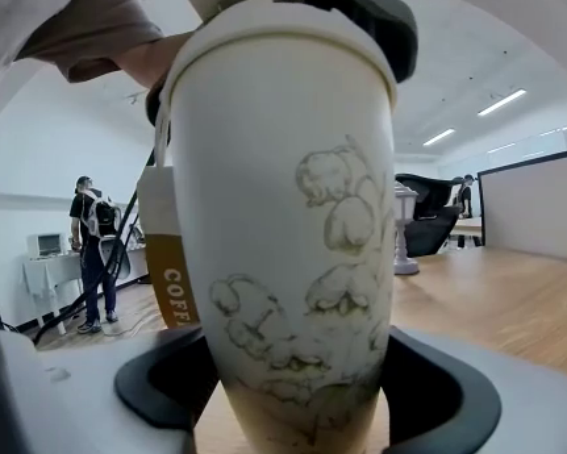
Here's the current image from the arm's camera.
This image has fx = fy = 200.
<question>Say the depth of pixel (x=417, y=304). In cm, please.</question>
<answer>Roughly 22.5 cm.</answer>
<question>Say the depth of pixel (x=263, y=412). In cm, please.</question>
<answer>Roughly 6.4 cm.</answer>
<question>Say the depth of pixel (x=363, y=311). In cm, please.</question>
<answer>Roughly 5.7 cm.</answer>
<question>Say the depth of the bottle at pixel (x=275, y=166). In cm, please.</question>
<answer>Roughly 4.9 cm.</answer>
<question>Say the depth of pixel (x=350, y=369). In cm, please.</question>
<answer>Roughly 5.9 cm.</answer>
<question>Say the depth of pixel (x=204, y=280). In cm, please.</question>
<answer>Roughly 6.3 cm.</answer>
